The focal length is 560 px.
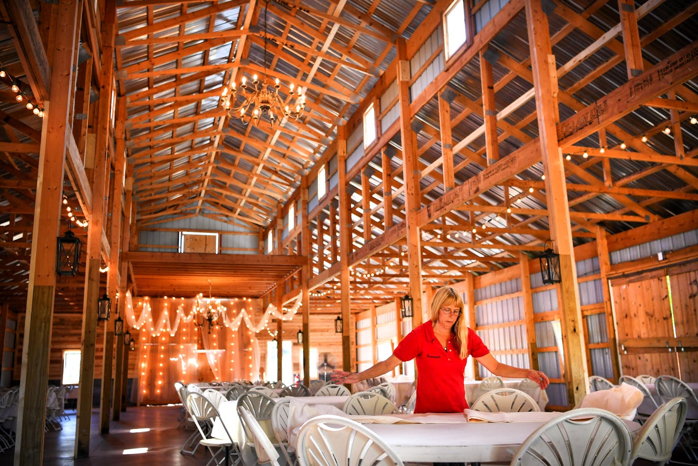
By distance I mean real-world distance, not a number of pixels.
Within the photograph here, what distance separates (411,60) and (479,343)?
945 centimetres

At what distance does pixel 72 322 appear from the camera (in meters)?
23.2

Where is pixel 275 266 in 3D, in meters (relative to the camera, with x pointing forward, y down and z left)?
(17.11, 1.02, 2.25)

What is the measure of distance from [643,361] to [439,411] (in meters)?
10.3

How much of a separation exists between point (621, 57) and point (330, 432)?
25.6ft

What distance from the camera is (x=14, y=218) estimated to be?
1215 centimetres

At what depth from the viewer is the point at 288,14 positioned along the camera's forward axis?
12.7 meters

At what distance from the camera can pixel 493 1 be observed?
29.4 ft

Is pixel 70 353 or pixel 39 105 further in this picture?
pixel 70 353

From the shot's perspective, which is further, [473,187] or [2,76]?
[473,187]

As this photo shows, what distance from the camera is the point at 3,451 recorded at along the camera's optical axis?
8320mm

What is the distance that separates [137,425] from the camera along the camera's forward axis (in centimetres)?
1286

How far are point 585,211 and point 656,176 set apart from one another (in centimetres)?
223

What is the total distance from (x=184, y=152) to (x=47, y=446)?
10758 millimetres

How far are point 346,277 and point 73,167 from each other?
873cm

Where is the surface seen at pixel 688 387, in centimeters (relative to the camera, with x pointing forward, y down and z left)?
(629, 173, -380)

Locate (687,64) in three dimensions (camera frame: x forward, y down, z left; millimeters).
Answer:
(5309, -1586, -3197)

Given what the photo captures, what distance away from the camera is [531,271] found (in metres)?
15.6

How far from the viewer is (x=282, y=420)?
15.1ft

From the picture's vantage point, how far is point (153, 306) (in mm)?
23719

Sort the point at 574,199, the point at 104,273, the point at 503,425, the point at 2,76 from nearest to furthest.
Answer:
the point at 503,425
the point at 2,76
the point at 574,199
the point at 104,273

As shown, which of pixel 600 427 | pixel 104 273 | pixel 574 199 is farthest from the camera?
pixel 104 273

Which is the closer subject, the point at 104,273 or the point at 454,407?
the point at 454,407
